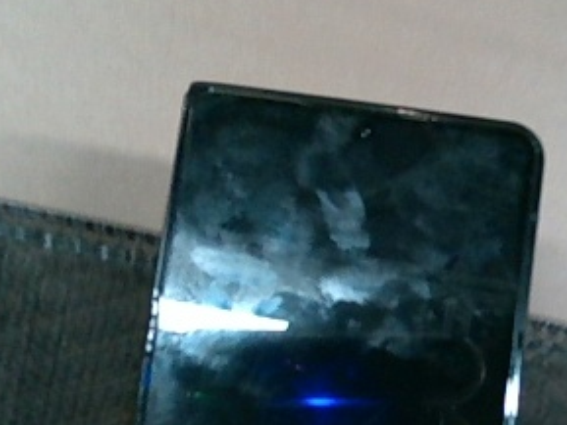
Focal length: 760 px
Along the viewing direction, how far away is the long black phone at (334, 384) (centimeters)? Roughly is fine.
14
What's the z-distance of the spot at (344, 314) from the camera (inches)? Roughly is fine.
5
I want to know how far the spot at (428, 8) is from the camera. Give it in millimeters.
246
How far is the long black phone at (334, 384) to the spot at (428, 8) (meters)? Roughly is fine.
0.15
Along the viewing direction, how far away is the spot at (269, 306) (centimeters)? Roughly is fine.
14
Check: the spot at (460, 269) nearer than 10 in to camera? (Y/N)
Y
